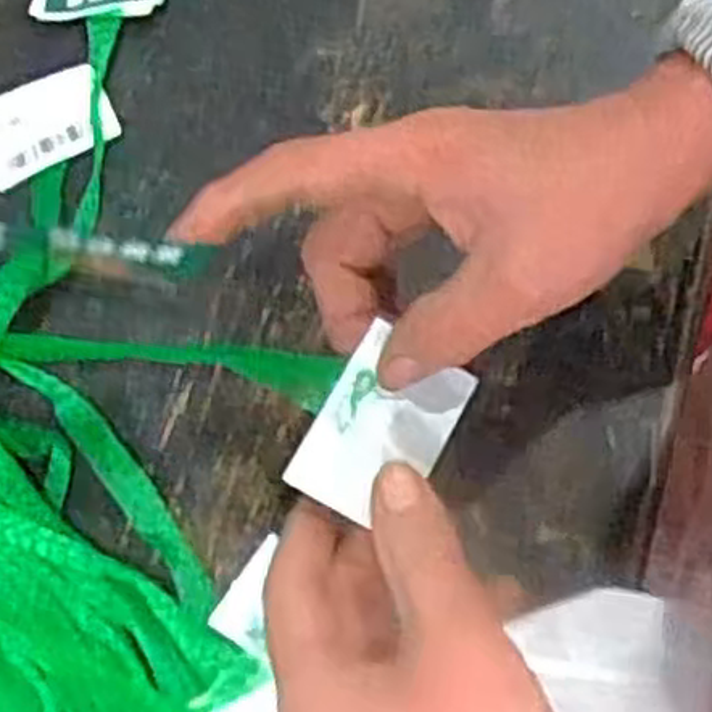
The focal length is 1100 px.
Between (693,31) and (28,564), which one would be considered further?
(28,564)

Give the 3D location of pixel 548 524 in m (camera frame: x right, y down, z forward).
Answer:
(0.077, 0.067, 0.437)

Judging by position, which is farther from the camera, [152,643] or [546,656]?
[152,643]

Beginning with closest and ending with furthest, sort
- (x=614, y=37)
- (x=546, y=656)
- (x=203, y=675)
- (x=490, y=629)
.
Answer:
(x=490, y=629), (x=546, y=656), (x=203, y=675), (x=614, y=37)

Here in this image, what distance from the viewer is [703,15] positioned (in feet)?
1.063

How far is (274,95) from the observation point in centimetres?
50.3

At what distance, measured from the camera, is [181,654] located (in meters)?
0.412

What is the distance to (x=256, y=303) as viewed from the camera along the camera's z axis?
1.523ft

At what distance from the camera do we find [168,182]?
493 millimetres

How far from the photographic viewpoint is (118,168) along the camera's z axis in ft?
1.617

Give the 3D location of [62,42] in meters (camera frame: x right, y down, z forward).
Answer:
(-0.134, -0.143, 0.510)

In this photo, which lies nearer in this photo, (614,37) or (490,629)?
(490,629)

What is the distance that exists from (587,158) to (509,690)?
153mm

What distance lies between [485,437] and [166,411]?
0.132 m

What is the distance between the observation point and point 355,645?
1.097 feet

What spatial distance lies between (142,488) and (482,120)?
206 millimetres

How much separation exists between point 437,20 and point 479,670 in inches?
12.40

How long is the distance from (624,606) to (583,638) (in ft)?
0.055

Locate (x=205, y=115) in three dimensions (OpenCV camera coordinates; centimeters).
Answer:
(-6.7, -10.9, 49.9)

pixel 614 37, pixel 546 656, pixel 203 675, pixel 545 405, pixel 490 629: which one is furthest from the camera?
pixel 614 37

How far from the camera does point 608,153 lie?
32.3 centimetres

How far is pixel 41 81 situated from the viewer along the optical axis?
19.91 inches
